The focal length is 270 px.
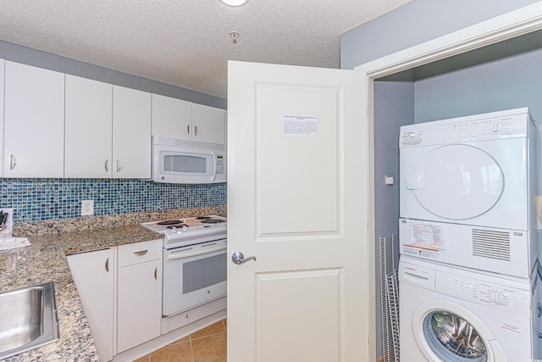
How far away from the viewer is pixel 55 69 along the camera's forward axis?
2.16 meters

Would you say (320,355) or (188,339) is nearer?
(320,355)

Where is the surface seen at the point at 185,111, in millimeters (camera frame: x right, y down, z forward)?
(-828, -669, 2646)

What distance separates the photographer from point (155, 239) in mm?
2123

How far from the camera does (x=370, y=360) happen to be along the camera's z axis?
1.67m

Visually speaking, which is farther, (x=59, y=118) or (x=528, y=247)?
(x=59, y=118)

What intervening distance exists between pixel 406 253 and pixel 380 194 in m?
0.42

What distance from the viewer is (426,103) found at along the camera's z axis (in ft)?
7.61

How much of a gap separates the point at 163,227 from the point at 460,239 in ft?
7.13

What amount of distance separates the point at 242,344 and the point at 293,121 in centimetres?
124

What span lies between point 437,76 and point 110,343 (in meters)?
3.18

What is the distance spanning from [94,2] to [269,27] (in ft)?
3.27

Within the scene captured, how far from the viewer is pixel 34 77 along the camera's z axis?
1835mm

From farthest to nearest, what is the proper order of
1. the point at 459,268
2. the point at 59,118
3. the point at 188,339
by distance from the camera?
1. the point at 188,339
2. the point at 59,118
3. the point at 459,268

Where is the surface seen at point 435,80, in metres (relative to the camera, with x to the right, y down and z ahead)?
(1.36, -0.83, 2.27)

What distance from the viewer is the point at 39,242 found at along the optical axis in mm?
1846

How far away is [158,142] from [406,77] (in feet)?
7.13

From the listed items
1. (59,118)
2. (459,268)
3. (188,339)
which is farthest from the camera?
(188,339)

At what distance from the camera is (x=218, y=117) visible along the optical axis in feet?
9.57

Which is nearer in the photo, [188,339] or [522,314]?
[522,314]

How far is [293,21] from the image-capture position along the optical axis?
170 cm

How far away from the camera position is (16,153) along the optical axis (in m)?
1.79

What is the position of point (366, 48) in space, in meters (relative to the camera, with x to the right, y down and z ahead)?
(0.59, -0.81, 1.69)
